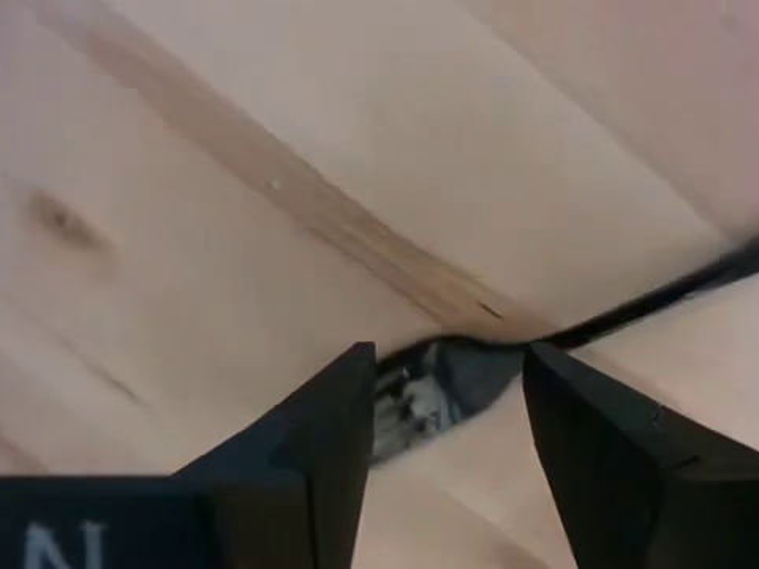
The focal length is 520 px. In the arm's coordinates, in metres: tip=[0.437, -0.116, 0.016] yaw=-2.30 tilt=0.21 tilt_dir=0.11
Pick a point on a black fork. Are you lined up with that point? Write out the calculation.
Black fork: at (454, 375)
Where the gripper would land: (467, 349)
Error right in the picture ≈ -0.003 m
Error up in the picture ≈ -0.008 m
Picture right, in the arm's axes = (cos(yaw), sin(yaw)) = (cos(-2.30), sin(-2.30)) = (-0.666, -0.746)
Picture up, in the arm's axes = (-sin(yaw), cos(yaw)) = (0.746, -0.666)
Move = error right * picture right + error up * picture up = -0.003 * (-0.666, -0.746) + (-0.008) * (0.746, -0.666) = (-0.004, 0.008) m
Target = tip + move = (0.437, -0.116) + (-0.004, 0.008) = (0.433, -0.108) m
Length of the move = sqrt((-0.004)^2 + 0.008^2) = 0.009 m
Lined up (within 0.02 m)? 0.009 < 0.02, so yes
